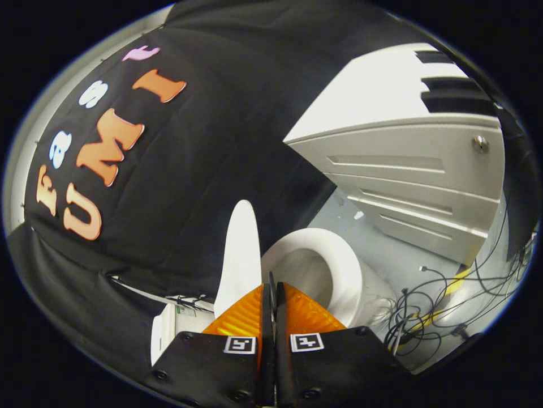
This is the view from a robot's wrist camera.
Need to know the nearer one: the point at x=219, y=136 or the toilet bowl seen at x=340, y=266.
toilet bowl seen at x=340, y=266
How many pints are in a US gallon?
There are 8 US pints in a US gallon.
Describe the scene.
A fisheye view shows a gripper in front of a white toilet with its lid raised. Behind it is a black cloth with colourful letters on it, and to the right are a white panelled door and a tangle of cables on a grey floor.
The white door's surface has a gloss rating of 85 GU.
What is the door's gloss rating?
85 GU
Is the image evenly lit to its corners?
No, the scene is well lit in the middle but the corners are black around the round fisheye view.
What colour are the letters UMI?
Orange
